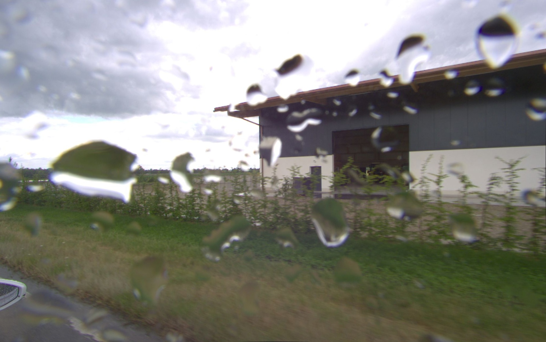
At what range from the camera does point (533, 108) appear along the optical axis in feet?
56.4

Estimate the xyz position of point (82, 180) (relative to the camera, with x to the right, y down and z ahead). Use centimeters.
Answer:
(-932, 21, 1365)

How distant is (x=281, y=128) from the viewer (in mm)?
26445

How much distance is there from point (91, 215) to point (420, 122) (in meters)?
21.2

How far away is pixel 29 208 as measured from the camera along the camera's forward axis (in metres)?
15.5

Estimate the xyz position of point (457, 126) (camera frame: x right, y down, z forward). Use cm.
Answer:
(1272, -327, 1926)

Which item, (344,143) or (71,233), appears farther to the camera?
(344,143)

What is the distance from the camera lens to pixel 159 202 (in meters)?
10.7

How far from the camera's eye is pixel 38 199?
16.2 m

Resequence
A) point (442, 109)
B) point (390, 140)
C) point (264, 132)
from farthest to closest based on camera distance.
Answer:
point (390, 140), point (264, 132), point (442, 109)

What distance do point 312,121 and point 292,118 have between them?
2.11 m

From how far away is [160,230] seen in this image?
30.1 ft

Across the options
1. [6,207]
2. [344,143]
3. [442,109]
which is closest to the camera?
[6,207]

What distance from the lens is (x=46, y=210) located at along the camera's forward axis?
14.6 metres

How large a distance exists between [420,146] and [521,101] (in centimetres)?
610

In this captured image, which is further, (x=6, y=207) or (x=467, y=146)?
(x=467, y=146)

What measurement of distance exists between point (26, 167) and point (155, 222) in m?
14.2

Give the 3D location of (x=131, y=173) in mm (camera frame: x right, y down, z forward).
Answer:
(-5868, -119, 11562)

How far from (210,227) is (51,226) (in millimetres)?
5890

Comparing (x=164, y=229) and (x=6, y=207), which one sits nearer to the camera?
(x=164, y=229)

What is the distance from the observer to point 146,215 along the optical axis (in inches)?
447

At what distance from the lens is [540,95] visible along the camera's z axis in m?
17.1

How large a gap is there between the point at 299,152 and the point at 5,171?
27883 millimetres
